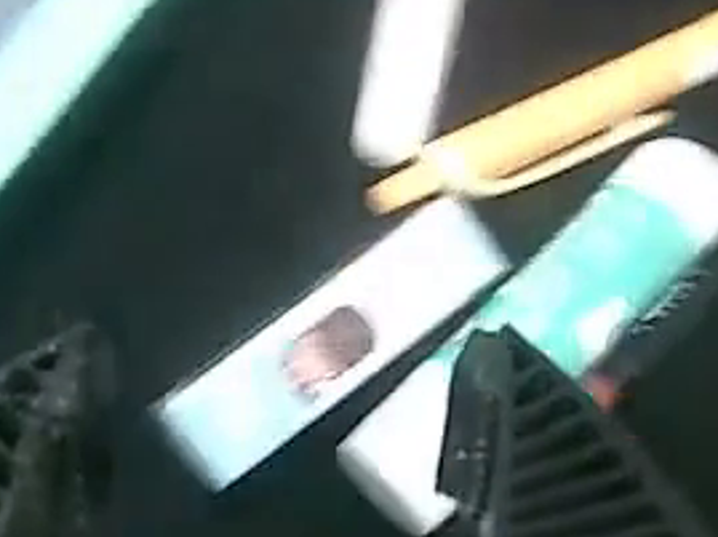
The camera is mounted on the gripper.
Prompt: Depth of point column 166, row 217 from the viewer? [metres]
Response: The distance from the camera to point column 166, row 217 is 0.206 metres.

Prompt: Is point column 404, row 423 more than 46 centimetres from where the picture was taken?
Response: no

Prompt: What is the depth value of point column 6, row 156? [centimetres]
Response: In camera coordinates, point column 6, row 156 has a depth of 18.0 centimetres.

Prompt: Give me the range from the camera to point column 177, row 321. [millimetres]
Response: Seen from the camera, point column 177, row 321 lies at a depth of 204 millimetres.

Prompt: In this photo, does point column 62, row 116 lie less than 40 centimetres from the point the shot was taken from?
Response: yes

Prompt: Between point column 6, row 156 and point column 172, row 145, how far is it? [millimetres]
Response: Going straight from point column 172, row 145 to point column 6, row 156 covers 35 millimetres.

